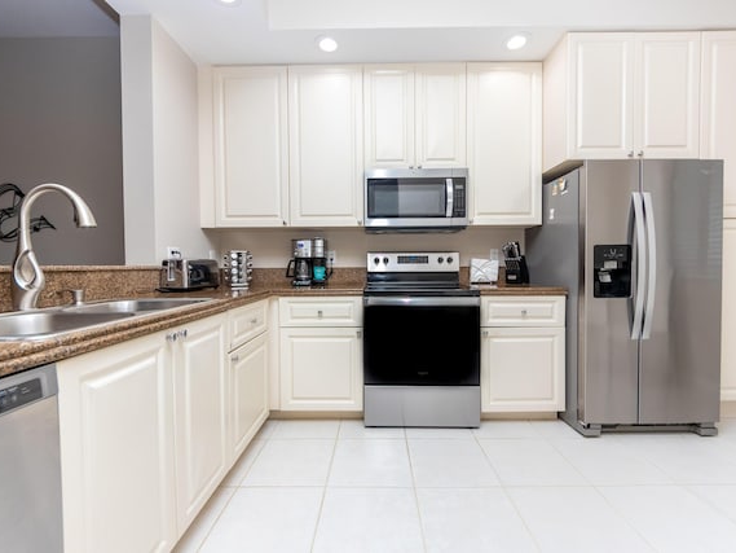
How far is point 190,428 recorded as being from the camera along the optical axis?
4.37ft

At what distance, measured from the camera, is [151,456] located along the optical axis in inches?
43.2

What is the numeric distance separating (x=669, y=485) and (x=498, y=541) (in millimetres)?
923

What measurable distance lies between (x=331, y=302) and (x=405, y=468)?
39.8 inches

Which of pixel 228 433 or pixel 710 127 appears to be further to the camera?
pixel 710 127

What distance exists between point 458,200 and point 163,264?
179 centimetres

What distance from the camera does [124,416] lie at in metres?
0.98

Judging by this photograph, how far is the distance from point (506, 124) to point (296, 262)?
5.59 feet

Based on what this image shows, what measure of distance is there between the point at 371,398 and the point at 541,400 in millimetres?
1035

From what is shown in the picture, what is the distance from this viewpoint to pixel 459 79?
8.39 feet

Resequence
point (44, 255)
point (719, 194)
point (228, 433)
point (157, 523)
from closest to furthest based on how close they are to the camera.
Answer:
point (157, 523)
point (228, 433)
point (719, 194)
point (44, 255)

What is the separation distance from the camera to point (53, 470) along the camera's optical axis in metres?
0.76

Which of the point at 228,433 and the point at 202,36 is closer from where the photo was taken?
the point at 228,433

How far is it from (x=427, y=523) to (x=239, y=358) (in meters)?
1.07

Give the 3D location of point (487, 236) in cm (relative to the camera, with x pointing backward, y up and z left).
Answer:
(-287, 30, -89)

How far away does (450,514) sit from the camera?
1.50m

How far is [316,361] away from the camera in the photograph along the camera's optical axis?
7.84 ft

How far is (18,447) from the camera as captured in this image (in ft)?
2.24

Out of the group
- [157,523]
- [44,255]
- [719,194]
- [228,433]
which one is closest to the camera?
[157,523]

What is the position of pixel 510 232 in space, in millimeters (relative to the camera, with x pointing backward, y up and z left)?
(-2879, 332, -1071)

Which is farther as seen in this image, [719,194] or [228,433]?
[719,194]

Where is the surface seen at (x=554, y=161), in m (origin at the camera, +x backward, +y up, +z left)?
(-2.39, 0.72, -1.17)

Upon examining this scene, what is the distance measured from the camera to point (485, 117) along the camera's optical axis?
256 cm
